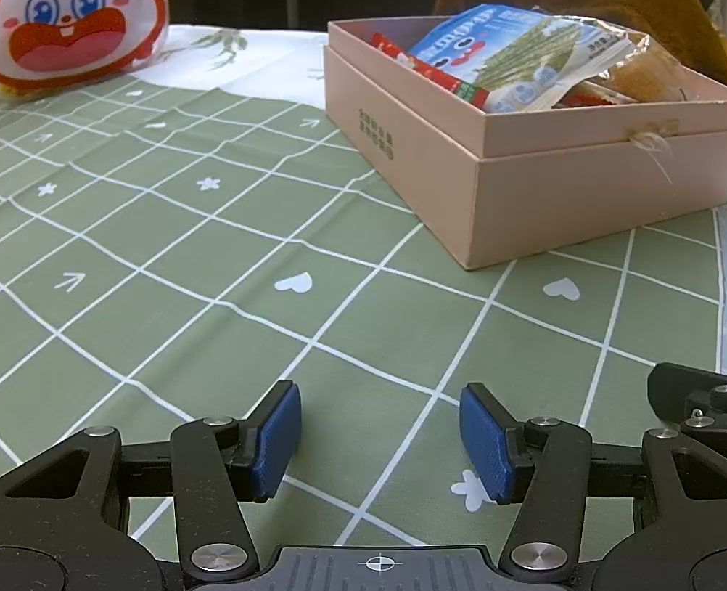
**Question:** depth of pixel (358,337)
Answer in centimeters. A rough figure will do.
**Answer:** 20 cm

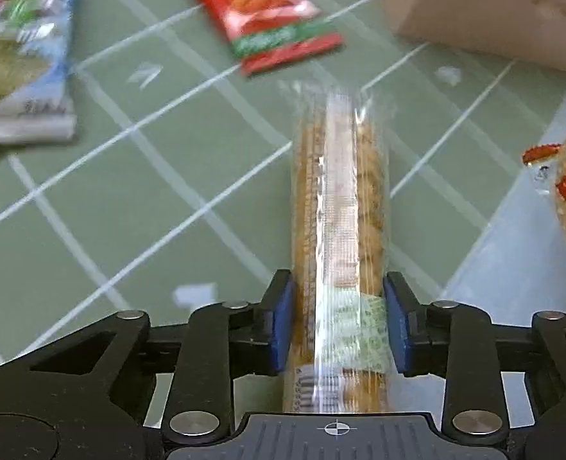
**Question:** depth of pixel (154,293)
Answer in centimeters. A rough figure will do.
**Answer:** 17 cm

